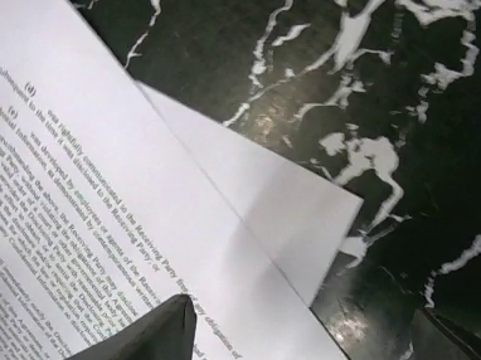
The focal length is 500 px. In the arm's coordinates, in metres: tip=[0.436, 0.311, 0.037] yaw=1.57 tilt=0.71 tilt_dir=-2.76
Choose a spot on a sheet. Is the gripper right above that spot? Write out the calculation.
Sheet: at (28, 32)
Where the gripper would land: (318, 294)
Offset right in the image: about -0.110 m
Offset up in the image: about 0.092 m
Image right, in the arm's axes = (cos(yaw), sin(yaw)) = (cos(1.57), sin(1.57)) = (0.001, 1.000)
Image up, in the arm's axes = (-sin(yaw), cos(yaw)) = (-1.000, 0.001)
Move = offset right * image right + offset up * image up = -0.110 * (0.001, 1.000) + 0.092 * (-1.000, 0.001) = (-0.092, -0.110) m
Goal = tip + move = (0.436, 0.311) + (-0.092, -0.110) = (0.344, 0.201) m
Distance to move = sqrt((-0.092)^2 + (-0.110)^2) = 0.143 m
Lined up (within 0.02 m)? 0.143 >= 0.02, so no
